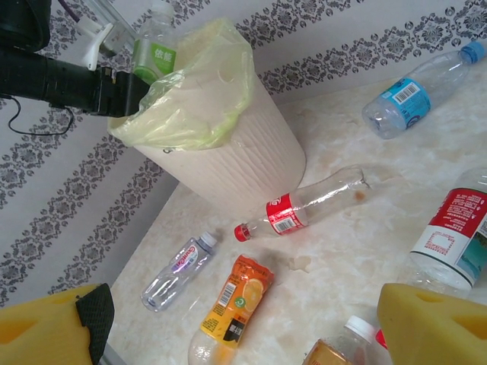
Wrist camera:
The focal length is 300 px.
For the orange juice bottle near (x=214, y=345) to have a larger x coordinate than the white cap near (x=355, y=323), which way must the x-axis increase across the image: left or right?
left

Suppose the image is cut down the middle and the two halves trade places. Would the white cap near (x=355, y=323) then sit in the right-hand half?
no

